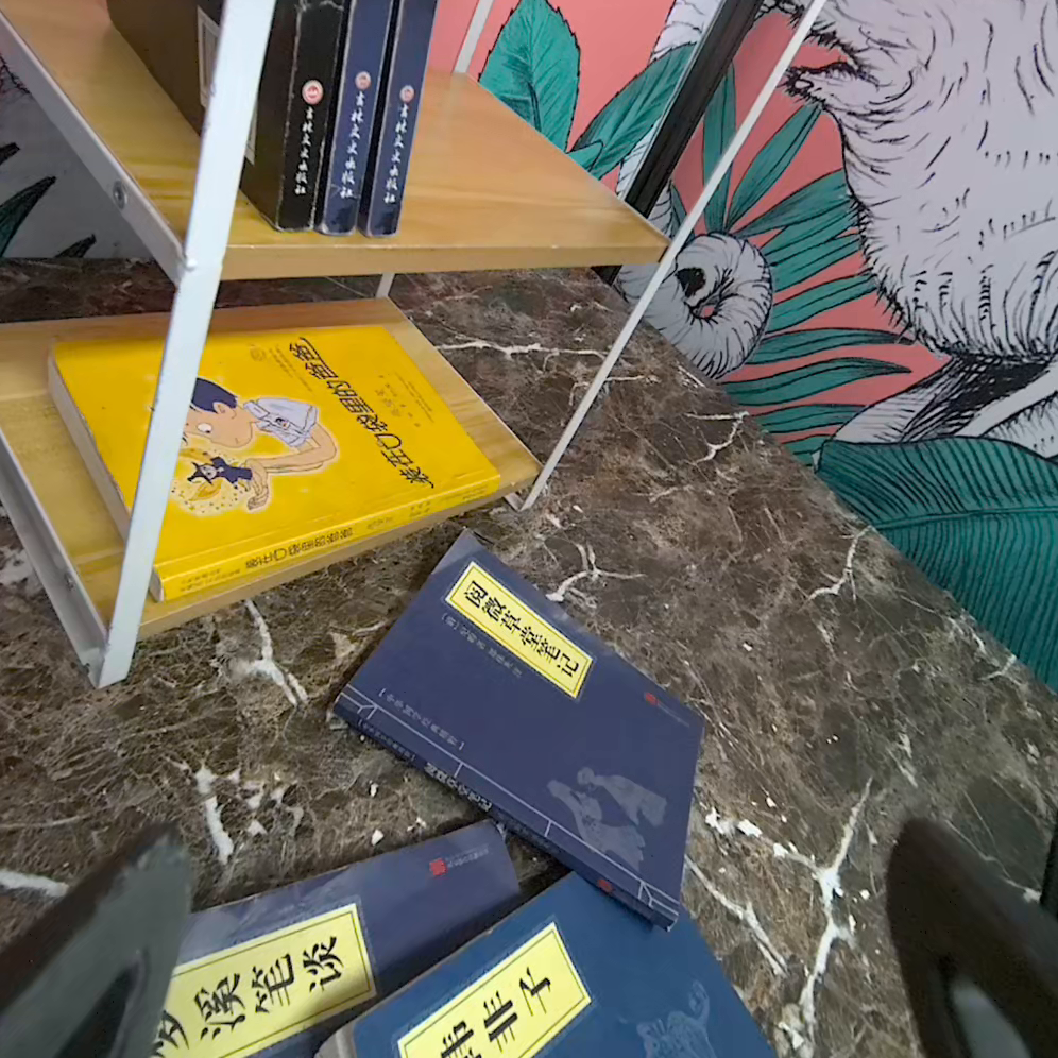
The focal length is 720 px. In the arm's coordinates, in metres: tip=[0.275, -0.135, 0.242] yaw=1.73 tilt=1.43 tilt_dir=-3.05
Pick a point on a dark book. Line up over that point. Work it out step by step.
Dark book: pixel (484, 690)
Where the gripper would land: below the image
Offset right in the image ≈ 0.070 m
Offset up in the image ≈ 0.196 m
Image right, in the arm's axes = (cos(yaw), sin(yaw)) = (cos(1.73), sin(1.73)) = (-0.159, 0.987)
Image up, in the arm's axes = (-sin(yaw), cos(yaw)) = (-0.987, -0.159)
Move = offset right × image right + offset up × image up = 0.070 × (-0.159, 0.987) + 0.196 × (-0.987, -0.159) = (-0.205, 0.038) m
Target = tip + move = (0.275, -0.135) + (-0.205, 0.038) = (0.070, -0.097) m
Length of the move = √((-0.205)² + 0.038²) = 0.208 m
Already lined up (within 0.02 m)? 0.208 ≥ 0.02, so no
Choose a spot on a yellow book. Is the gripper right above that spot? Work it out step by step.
Yellow book: pixel (329, 447)
Where the gripper would land: below the image
Offset right in the image ≈ -0.045 m
Offset up in the image ≈ 0.287 m
Image right, in the arm's axes = (cos(yaw), sin(yaw)) = (cos(1.73), sin(1.73)) = (-0.159, 0.987)
Image up, in the arm's axes = (-sin(yaw), cos(yaw)) = (-0.987, -0.159)
Move = offset right × image right + offset up × image up = -0.045 × (-0.159, 0.987) + 0.287 × (-0.987, -0.159) = (-0.276, -0.090) m
Target = tip + move = (0.275, -0.135) + (-0.276, -0.090) = (-0.001, -0.225) m
Length of the move = √((-0.276)² + (-0.090)²) = 0.290 m
Lined up (within 0.02 m)? 0.290 ≥ 0.02, so no
